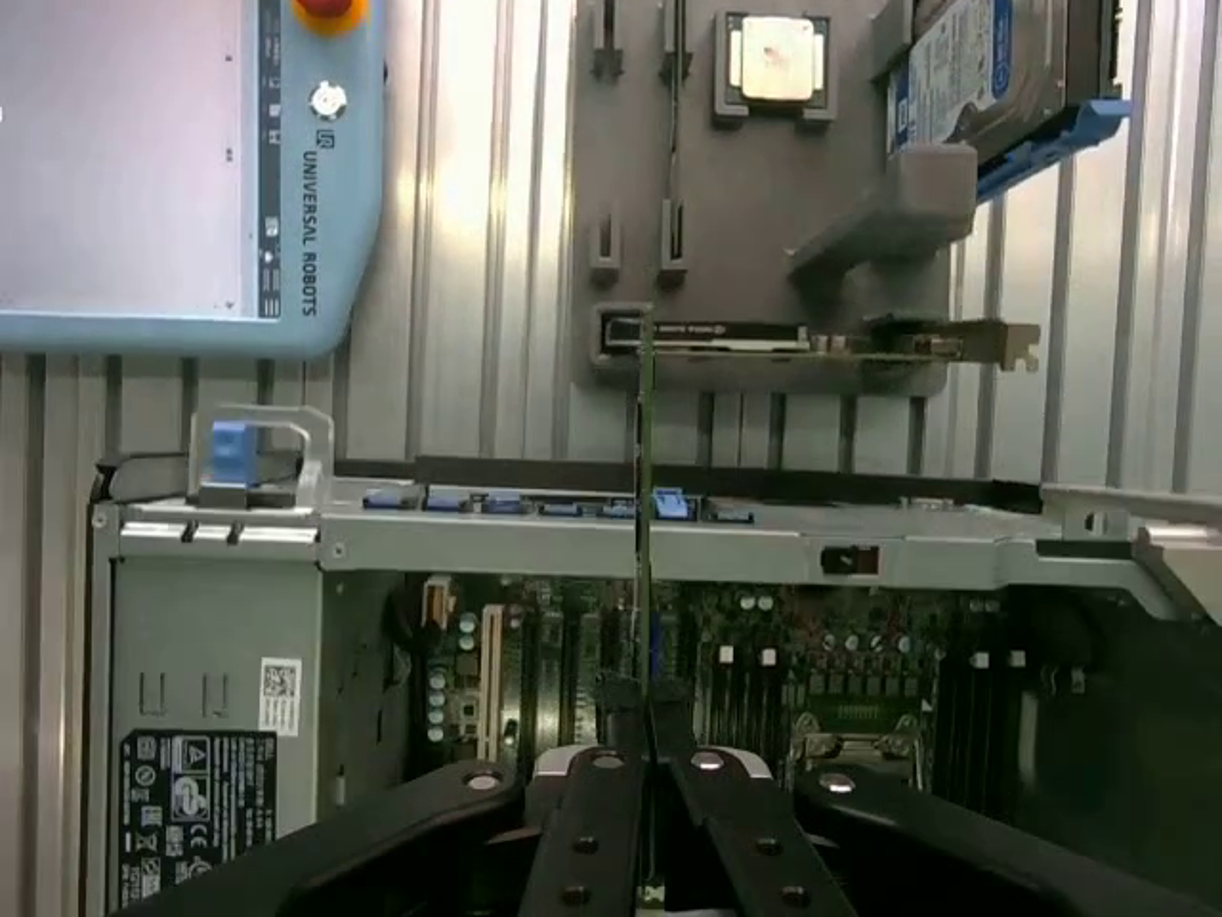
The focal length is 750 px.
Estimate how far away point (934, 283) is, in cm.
41.3
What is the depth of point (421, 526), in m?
0.240
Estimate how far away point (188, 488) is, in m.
0.251
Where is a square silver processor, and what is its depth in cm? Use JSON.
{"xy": [783, 56], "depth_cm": 39.0}
